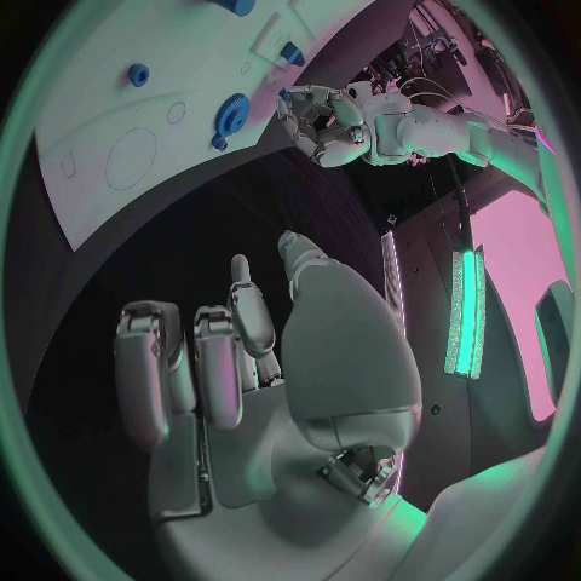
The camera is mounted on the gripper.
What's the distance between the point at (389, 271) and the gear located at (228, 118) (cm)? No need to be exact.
Measured in 3D, the distance from the point at (389, 271) to the gear located at (228, 118) is 285 cm.
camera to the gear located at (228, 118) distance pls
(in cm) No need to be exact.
The gear located at (228, 118) sits 18 cm from the camera.
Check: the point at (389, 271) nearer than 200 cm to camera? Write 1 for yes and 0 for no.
0
